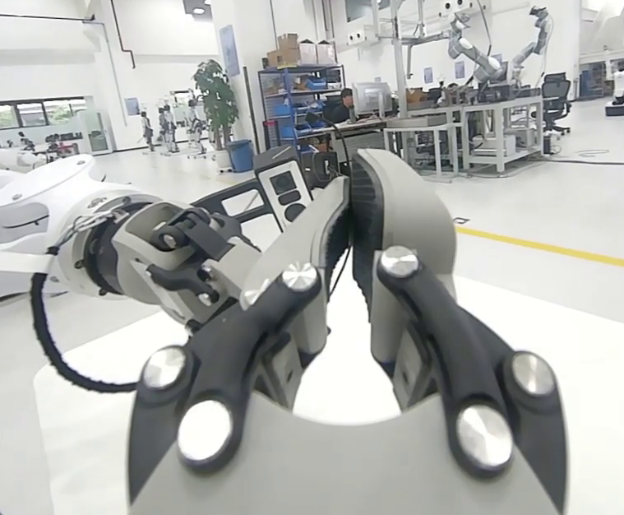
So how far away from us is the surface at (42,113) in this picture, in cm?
670.5 centimeters
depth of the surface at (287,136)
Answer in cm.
436.2 centimeters
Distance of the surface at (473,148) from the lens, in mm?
3817 millimeters
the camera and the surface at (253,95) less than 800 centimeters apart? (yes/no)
yes
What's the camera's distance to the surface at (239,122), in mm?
4567 millimeters
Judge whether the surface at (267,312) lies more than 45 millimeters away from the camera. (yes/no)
yes
